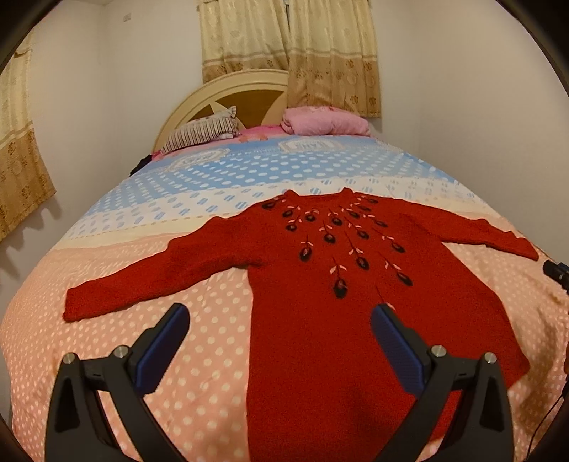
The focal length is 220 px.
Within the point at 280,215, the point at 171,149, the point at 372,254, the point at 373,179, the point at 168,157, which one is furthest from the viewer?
the point at 171,149

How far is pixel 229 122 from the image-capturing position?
1.416 meters

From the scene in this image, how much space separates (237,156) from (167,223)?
563 millimetres

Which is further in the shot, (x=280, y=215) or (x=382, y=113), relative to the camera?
(x=382, y=113)

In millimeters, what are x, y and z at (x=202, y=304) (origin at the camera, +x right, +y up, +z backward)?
(-102, -82, -274)

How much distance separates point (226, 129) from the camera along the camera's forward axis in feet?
4.508

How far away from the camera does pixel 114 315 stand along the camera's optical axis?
10.00 inches

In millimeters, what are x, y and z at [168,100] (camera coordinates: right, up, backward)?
(-945, 1235, -1416)

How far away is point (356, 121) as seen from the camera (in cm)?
119.7

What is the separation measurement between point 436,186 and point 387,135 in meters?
1.499

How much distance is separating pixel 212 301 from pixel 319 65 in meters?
1.828

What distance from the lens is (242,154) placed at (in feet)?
3.027

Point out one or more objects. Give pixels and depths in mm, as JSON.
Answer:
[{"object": "red sweater", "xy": [320, 302], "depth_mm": 249}]

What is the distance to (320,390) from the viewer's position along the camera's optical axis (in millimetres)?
166

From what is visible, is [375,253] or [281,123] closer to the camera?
[375,253]

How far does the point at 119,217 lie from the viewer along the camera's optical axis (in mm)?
536

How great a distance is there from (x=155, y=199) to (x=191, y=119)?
131.9 cm

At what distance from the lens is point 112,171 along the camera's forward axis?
5.180ft
